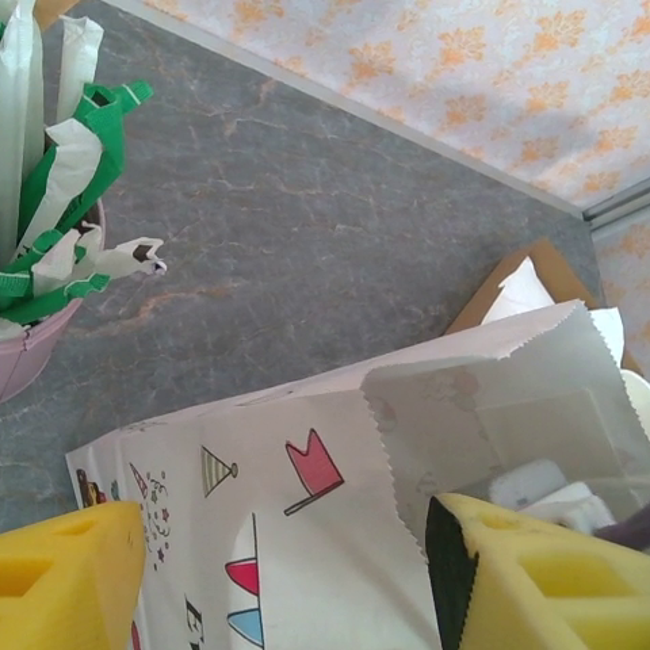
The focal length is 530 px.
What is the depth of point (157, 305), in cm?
40.2
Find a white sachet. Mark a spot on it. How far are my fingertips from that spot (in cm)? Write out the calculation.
Where the fingertips would meet: at (284, 523), depth ≈ 9.4 cm
White sachet: at (81, 41), depth ≈ 19.0 cm
Forward = object depth - fingertip depth = 19.0 - 9.4 = 9.6 cm
Right of the fingertips ≈ -7.2 cm
Down from the fingertips ≈ -13.7 cm
Straight-line distance = √(forward² + right² + down²) = √(9.6² + (-7.2)² + (-13.7)²) = 18.2 cm
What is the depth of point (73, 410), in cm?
34.9
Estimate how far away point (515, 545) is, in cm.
7.0
